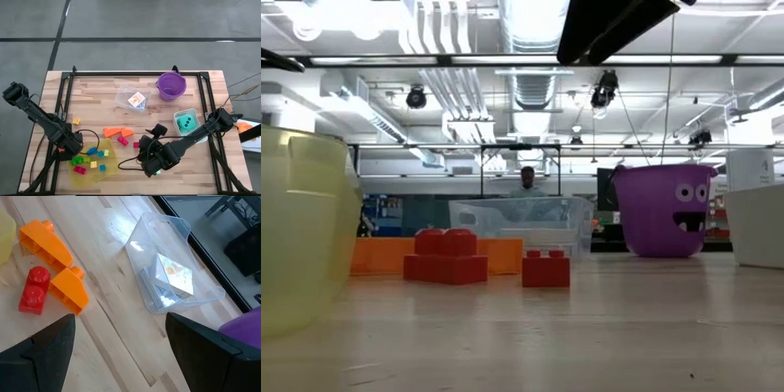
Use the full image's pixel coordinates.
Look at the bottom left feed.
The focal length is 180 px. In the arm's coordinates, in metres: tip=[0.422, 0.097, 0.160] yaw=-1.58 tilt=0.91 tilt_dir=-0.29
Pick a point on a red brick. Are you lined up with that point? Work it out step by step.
Red brick: pixel (33, 291)
Going straight down, the gripper lands at: (75, 360)
Offset right in the picture: about -0.069 m
Offset up in the picture: about 0.077 m
Picture right, in the arm's axes = (cos(yaw), sin(yaw)) = (cos(-1.58), sin(-1.58)) = (-0.009, -1.000)
Picture up, in the arm's axes = (-sin(yaw), cos(yaw)) = (1.000, -0.009)
Move = offset right * picture right + offset up * picture up = -0.069 * (-0.009, -1.000) + 0.077 * (1.000, -0.009) = (0.078, 0.068) m
Goal = tip + move = (0.422, 0.097) + (0.078, 0.068) = (0.500, 0.165) m
Distance to move = sqrt(0.078^2 + 0.068^2) = 0.103 m
Lined up (within 0.02 m)? 0.103 >= 0.02, so no
